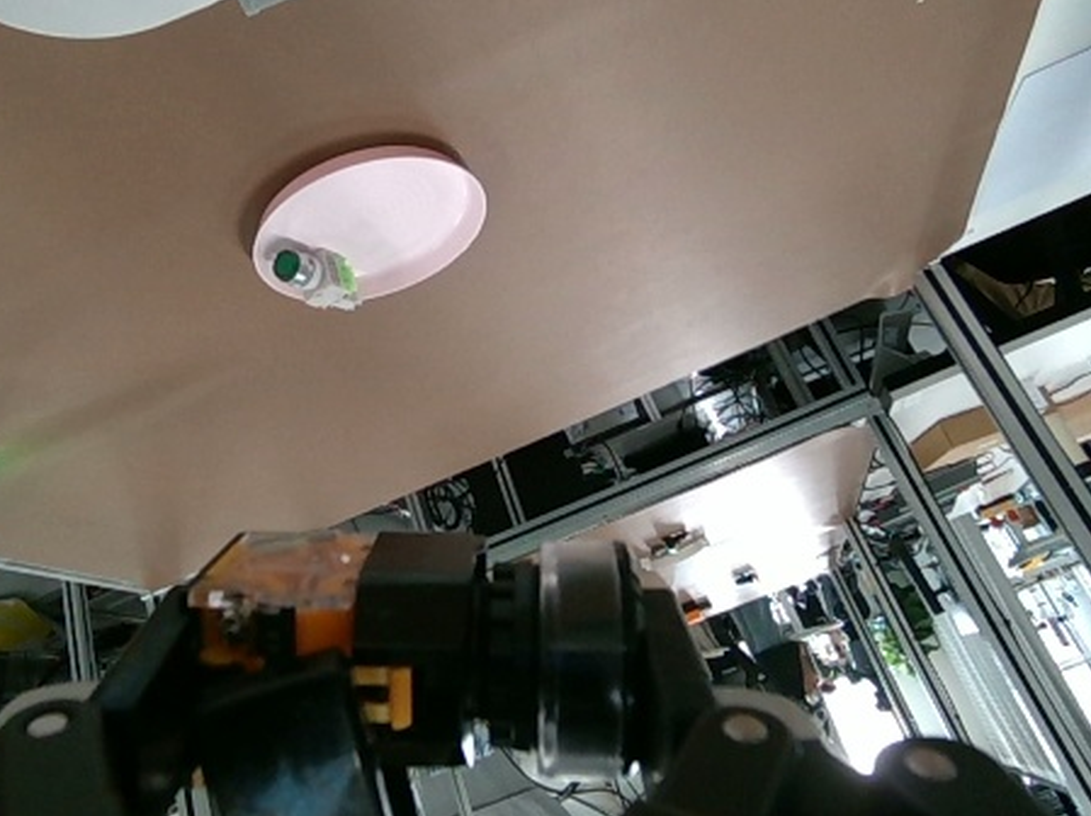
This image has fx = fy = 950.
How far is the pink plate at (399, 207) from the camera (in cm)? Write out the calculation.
Real size ≈ 17.8 cm
Edge pixels: (256, 261), (480, 187)
Size in the image = √((480 - 256)² + (261 - 187)²) = 236 px
Distance from the camera = focal length × real size / size in the image = 950 × 17.8 / 236 = 71.7 cm
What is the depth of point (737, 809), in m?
0.092
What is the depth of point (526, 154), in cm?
72.4
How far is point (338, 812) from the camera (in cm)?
12.3
